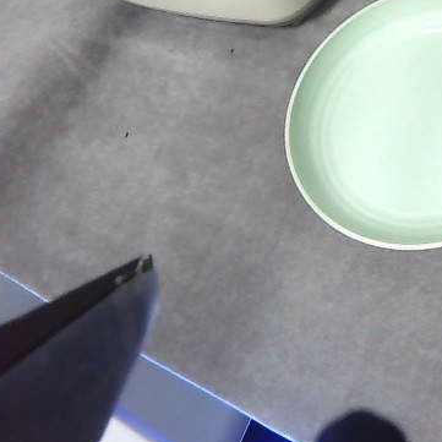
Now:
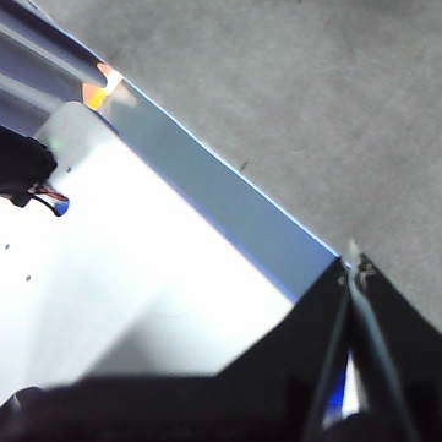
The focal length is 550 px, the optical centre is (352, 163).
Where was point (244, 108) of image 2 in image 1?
[86, 255]
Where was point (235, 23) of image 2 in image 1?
[66, 169]
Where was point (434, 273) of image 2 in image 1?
[296, 383]
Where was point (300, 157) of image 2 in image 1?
hidden
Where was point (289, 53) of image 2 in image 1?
[124, 189]
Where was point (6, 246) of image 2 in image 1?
out of view
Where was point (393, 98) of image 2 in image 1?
[230, 214]
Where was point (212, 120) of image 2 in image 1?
[55, 275]
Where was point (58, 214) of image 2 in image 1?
out of view
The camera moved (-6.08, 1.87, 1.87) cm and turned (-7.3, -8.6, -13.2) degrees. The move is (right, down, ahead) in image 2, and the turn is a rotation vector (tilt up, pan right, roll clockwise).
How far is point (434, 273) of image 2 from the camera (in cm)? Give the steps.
Same point in image 1: (296, 383)
Lens distortion: small
Corrected for the turn = (296, 383) rotated by (7.3, 8.6, 13.2) degrees = (340, 296)
Disparity in x = 340 - 434 = -94 px
Pixels from centre = 340 - 352 = -12 px
Depth = (focal length × move right - pixels from centre × move ahead) / disparity = (550 × (-6.08) - (-12) × 1.87) / (-94) = (-3344 - (-22.44)) / (-94) = -3321.56 / (-94) = 35.3 cm
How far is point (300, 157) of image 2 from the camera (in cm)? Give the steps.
Same point in image 1: hidden, so can't triangulate
Depth ≈ 42.9 cm
